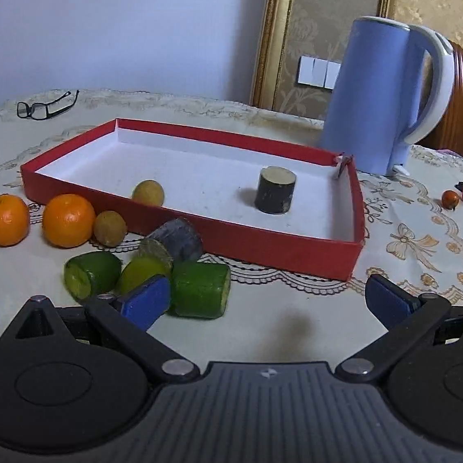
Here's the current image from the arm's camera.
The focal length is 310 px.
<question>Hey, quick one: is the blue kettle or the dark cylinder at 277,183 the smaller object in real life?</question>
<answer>dark cylinder</answer>
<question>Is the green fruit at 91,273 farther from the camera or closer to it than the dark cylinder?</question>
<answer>closer</answer>
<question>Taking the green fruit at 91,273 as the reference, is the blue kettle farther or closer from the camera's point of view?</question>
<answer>farther</answer>
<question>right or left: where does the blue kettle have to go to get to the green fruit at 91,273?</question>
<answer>left</answer>
